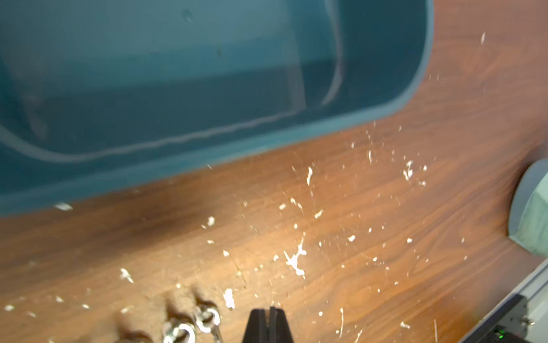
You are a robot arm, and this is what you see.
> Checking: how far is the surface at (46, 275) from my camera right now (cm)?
11.2
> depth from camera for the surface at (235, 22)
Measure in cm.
15.2
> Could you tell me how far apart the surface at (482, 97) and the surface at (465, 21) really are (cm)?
8.5
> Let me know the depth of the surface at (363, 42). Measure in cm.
17.3
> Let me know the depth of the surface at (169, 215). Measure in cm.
13.9
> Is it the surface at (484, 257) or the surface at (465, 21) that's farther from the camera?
surface at (484, 257)
